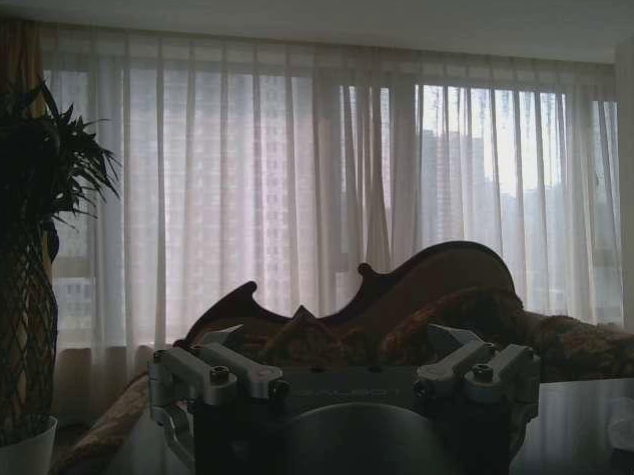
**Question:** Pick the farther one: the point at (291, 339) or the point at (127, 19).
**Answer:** the point at (127, 19)

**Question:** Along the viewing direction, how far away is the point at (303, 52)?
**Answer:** 2.51 m

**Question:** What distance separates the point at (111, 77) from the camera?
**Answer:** 2.34 m

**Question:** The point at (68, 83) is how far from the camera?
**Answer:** 2.30 m

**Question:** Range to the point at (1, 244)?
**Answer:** 1.53 m

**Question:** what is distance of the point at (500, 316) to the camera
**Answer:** 1.70 m

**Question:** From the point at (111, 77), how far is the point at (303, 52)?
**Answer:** 1.18 m

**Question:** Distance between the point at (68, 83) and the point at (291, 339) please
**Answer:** 2.04 m

